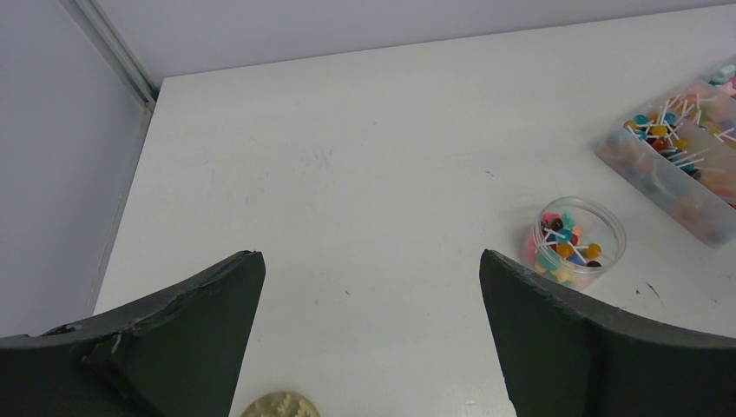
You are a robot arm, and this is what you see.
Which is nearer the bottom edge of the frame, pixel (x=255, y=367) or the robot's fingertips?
pixel (x=255, y=367)

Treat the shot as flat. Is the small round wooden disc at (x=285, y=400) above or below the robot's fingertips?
below

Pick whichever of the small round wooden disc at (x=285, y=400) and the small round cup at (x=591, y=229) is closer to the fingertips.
the small round wooden disc

